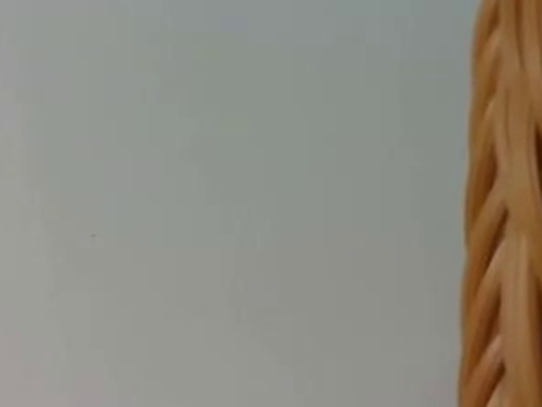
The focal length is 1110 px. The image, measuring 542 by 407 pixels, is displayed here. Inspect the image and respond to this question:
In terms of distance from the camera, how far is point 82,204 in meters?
0.25

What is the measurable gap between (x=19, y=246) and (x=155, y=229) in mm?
31

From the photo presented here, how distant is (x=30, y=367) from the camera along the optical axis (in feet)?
0.80

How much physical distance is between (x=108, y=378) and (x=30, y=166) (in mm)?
50

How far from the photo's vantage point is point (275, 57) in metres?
0.28

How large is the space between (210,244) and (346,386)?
0.05m

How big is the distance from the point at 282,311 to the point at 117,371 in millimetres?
42

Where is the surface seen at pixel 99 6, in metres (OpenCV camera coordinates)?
(-0.040, -0.046, 0.260)

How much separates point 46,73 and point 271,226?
0.211ft

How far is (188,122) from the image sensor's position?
26.4 cm

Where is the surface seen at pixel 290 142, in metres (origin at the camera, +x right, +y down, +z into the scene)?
(0.005, -0.015, 0.273)

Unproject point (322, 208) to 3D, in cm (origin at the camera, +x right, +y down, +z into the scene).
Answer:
(1.3, 0.1, 27.4)

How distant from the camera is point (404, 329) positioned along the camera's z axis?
27.7cm

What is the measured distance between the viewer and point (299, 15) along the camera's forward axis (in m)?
0.28

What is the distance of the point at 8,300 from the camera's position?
0.24m

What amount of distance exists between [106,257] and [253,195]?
39 mm

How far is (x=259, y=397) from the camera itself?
0.857ft

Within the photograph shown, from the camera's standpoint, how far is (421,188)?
28.4 centimetres
